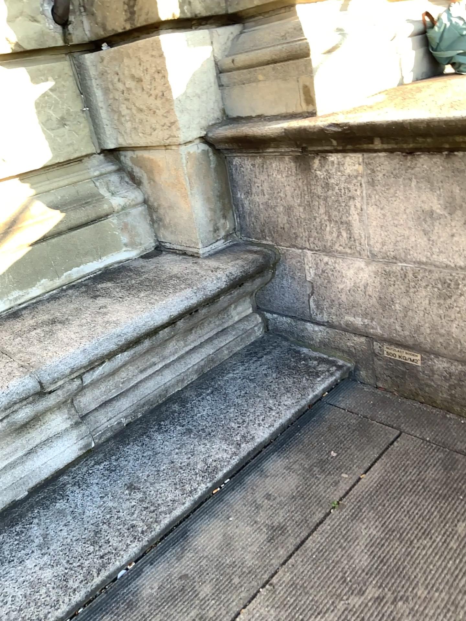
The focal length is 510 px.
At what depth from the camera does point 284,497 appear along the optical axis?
6.57 ft

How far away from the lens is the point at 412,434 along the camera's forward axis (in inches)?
86.4

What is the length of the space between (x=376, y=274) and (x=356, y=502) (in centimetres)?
96

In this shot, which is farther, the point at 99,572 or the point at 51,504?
the point at 51,504

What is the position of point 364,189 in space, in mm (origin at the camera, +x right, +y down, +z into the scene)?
(548, -475, 2131)

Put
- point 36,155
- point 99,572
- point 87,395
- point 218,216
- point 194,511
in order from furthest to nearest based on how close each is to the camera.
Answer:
point 218,216 → point 36,155 → point 87,395 → point 194,511 → point 99,572

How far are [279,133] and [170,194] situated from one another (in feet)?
2.16

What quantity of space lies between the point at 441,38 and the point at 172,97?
1.40 m

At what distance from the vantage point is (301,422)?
2391mm

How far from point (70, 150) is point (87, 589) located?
195cm

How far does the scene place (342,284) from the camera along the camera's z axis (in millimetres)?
2445

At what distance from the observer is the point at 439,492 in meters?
1.90

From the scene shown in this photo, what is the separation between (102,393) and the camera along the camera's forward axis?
231cm

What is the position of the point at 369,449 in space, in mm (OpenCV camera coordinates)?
(578, 612, 2166)

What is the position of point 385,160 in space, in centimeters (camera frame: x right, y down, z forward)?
(60, -56, 200)

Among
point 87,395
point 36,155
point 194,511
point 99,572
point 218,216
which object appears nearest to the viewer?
point 99,572

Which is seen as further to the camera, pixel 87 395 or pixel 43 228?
pixel 43 228

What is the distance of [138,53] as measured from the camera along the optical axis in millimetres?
2383

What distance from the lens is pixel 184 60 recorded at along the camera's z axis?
230 centimetres

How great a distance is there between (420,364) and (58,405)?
155 centimetres

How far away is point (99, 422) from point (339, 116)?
166 centimetres

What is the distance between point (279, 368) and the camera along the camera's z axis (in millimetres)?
2635

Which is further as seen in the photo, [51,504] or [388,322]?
[388,322]
